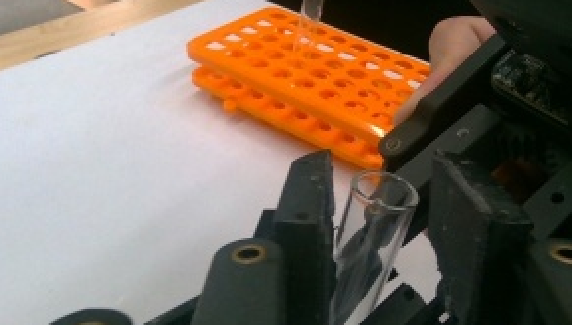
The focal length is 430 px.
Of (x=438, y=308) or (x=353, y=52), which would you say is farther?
(x=353, y=52)

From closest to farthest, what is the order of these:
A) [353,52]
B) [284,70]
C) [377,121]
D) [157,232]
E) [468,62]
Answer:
1. [468,62]
2. [157,232]
3. [377,121]
4. [284,70]
5. [353,52]

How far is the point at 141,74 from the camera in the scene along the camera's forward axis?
0.416 meters

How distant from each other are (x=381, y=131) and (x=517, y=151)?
19.2 cm

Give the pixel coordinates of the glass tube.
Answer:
(377,230)

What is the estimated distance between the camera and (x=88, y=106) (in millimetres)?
373

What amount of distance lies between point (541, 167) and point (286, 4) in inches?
52.97

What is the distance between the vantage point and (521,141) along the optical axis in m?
0.098

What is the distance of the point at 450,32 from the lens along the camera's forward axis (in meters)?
0.150

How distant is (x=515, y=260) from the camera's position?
0.079 meters

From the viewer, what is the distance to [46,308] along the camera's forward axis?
23.5 centimetres

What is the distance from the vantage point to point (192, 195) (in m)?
0.304

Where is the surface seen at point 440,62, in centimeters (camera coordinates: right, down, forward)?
(5.1, -3.3, 13.8)

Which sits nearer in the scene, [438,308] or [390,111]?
[438,308]

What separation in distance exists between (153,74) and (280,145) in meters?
0.150

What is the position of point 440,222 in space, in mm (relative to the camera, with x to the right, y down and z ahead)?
(39, 15, 103)

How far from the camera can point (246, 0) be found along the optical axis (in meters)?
0.569

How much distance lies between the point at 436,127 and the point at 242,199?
0.672 feet
